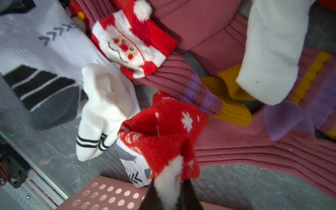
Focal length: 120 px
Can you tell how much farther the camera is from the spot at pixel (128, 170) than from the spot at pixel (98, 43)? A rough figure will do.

Something like 2 inches.

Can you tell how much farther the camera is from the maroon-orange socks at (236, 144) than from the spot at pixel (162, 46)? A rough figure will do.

Something like 1 inch.

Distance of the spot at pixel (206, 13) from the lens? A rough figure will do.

The spot at pixel (206, 13) sits about 5 inches away.

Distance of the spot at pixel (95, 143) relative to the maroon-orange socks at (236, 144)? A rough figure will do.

Looks like 8 inches.

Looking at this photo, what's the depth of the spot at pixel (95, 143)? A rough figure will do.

Estimated at 7 inches.

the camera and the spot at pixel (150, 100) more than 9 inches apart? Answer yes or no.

No

